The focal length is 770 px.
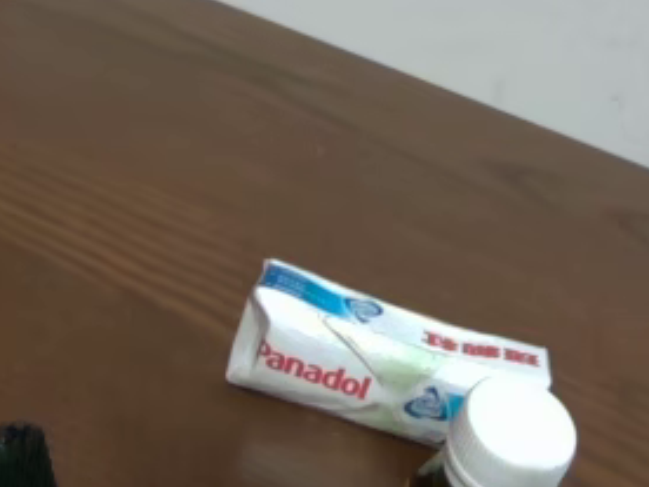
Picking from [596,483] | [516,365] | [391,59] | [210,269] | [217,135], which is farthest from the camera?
[391,59]

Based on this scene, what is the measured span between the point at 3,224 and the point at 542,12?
1.329ft

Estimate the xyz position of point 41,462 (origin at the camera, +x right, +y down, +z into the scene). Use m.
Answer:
(-0.035, 0.027, 0.100)

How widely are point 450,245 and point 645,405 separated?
5.44 inches

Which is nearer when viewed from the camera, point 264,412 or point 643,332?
point 264,412

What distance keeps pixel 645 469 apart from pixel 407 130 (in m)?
0.293

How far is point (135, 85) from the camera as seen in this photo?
510 millimetres

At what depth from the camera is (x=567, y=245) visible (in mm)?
475

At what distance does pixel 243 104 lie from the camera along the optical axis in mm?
523

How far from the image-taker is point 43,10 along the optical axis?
0.567m

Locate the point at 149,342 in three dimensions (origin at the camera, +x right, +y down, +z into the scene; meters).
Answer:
(-0.073, 0.041, 0.337)

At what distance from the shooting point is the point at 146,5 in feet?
2.032

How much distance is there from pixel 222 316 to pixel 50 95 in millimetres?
209

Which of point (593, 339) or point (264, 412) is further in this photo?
point (593, 339)

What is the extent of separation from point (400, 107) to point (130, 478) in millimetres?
369

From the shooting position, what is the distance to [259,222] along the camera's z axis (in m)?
0.422

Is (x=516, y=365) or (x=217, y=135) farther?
(x=217, y=135)

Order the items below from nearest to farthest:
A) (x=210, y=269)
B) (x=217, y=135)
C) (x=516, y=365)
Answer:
(x=516, y=365)
(x=210, y=269)
(x=217, y=135)

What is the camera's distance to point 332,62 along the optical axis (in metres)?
0.615

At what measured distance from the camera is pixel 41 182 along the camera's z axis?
16.07 inches

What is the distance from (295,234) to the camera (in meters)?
0.421

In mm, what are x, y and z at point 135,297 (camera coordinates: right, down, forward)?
(-84, 24, 356)

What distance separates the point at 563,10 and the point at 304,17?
0.214 m
